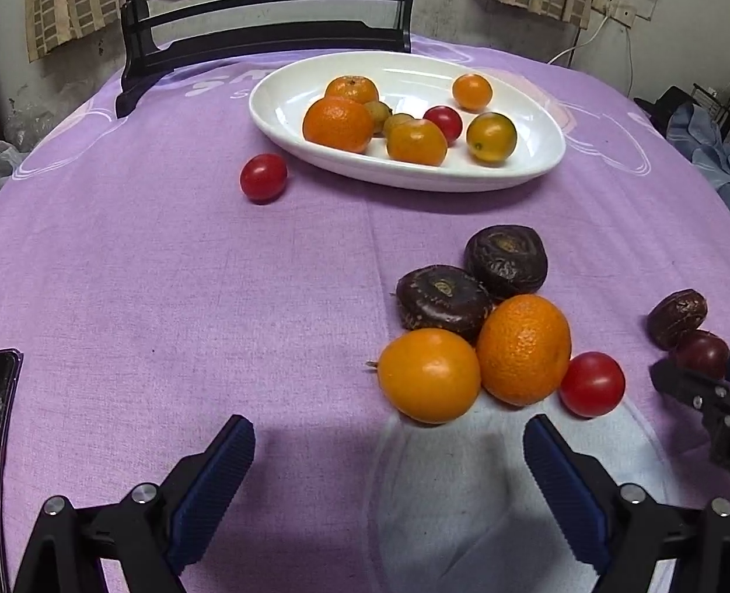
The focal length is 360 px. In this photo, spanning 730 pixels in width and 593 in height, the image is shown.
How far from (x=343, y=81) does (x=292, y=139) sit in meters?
0.100

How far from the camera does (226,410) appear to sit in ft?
0.436

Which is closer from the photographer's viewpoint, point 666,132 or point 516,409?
point 516,409

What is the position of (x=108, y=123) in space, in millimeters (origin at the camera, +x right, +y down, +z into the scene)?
(-300, -206, 303)

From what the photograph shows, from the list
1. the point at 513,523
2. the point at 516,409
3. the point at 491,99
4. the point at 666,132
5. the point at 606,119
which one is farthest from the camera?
the point at 666,132

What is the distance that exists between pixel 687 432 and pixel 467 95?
12.50 inches

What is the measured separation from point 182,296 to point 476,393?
143 millimetres

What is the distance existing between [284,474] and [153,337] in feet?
0.297

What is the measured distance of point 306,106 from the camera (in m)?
0.281

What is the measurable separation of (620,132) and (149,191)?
20.04 inches

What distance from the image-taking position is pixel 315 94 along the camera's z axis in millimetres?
296

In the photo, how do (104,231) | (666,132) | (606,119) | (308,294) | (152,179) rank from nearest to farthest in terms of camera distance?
(308,294)
(104,231)
(152,179)
(606,119)
(666,132)

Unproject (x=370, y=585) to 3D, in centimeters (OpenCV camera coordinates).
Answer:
(0.0, 10.0, 9.5)

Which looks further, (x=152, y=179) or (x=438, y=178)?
(x=152, y=179)

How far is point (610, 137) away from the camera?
32.1cm

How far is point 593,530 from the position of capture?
5.5 cm

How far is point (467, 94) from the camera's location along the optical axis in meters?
0.285

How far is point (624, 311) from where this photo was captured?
17.5cm

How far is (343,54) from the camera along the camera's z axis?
31.6cm

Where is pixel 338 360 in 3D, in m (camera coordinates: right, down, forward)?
(-0.011, 0.027, 0.150)

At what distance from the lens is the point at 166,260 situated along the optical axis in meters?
0.178

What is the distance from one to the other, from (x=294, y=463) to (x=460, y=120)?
0.247 meters

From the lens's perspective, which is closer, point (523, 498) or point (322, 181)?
point (523, 498)
